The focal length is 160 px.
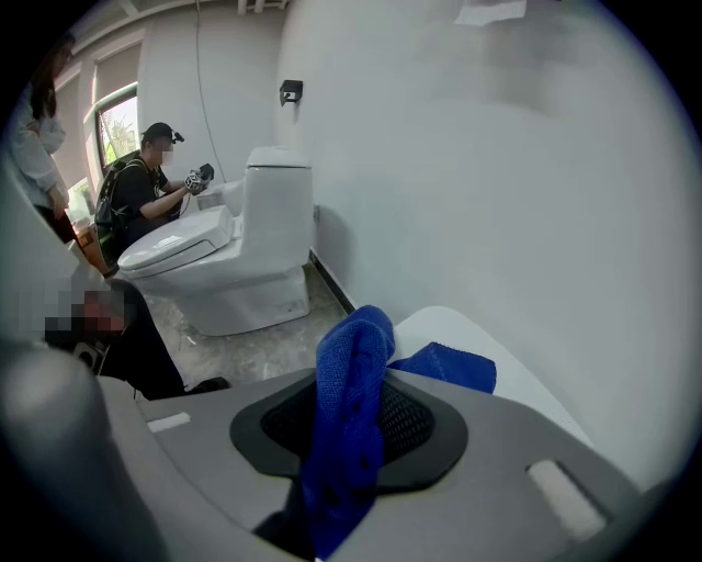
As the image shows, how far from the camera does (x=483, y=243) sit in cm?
23.0

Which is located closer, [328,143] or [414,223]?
[414,223]

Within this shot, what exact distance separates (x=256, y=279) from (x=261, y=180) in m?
0.313

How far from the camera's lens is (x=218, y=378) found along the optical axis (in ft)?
1.463

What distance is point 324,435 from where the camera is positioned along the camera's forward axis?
0.244ft

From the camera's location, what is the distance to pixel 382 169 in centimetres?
37.1

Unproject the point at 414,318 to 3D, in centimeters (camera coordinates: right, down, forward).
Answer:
(6.3, 3.7, 15.9)

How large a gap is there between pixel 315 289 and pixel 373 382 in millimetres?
820

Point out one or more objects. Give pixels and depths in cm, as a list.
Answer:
- white toilet lid (483, 335): 14.4 cm
- blue cloth (349, 407): 8.2 cm

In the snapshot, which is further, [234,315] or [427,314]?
[234,315]

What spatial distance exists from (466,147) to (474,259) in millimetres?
193

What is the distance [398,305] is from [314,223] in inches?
25.58

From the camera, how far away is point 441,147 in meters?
0.231

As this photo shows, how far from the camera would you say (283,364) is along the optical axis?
56.3 centimetres

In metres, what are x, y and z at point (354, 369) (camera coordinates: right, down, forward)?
(0.002, 0.048, 0.084)

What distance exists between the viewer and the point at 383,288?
51.4cm

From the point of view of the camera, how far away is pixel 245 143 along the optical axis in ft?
4.352

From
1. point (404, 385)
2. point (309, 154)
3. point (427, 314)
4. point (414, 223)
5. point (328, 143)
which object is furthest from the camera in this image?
point (309, 154)
